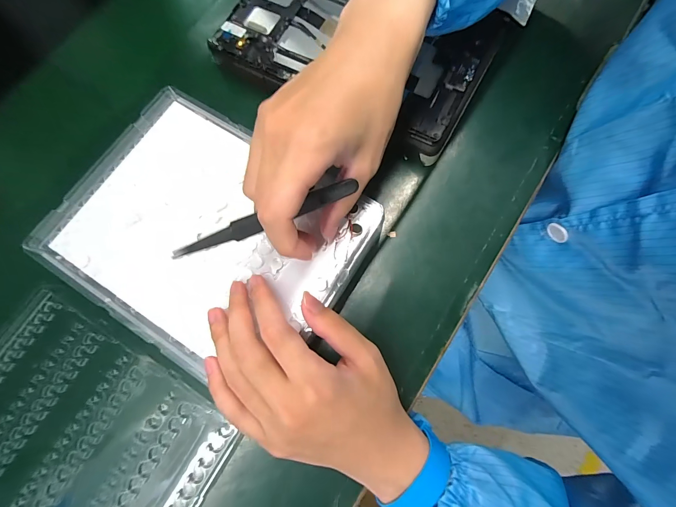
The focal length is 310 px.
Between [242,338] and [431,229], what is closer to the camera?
[242,338]

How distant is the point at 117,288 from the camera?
23.2 centimetres

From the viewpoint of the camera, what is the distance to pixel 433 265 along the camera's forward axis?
270 mm

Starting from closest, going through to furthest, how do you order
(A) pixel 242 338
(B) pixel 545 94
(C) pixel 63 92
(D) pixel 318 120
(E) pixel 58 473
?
(D) pixel 318 120 < (A) pixel 242 338 < (E) pixel 58 473 < (B) pixel 545 94 < (C) pixel 63 92

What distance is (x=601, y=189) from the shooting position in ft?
0.80

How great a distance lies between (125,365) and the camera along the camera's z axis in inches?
10.12

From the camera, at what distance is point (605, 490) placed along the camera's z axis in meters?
0.27

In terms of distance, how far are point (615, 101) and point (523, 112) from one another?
72 mm

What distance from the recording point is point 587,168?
253 millimetres

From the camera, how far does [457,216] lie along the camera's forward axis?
0.28 metres

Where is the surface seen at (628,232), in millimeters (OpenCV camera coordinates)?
(203, -15, 218)

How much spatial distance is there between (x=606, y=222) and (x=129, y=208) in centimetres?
36.6

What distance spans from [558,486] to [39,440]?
391mm

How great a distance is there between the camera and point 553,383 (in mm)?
268

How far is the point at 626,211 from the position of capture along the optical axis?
0.22 meters

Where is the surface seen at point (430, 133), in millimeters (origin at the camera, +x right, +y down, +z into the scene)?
(81, -105, 273)

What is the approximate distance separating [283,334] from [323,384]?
3.7 cm

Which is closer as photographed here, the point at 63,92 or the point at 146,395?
the point at 146,395

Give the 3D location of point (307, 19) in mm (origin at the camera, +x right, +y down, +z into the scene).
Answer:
(-30, -232, 311)

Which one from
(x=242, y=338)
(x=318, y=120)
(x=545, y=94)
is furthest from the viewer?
(x=545, y=94)

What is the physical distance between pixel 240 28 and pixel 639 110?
13.37 inches

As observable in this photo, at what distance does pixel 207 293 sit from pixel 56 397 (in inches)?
6.35

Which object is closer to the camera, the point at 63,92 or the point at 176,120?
the point at 176,120
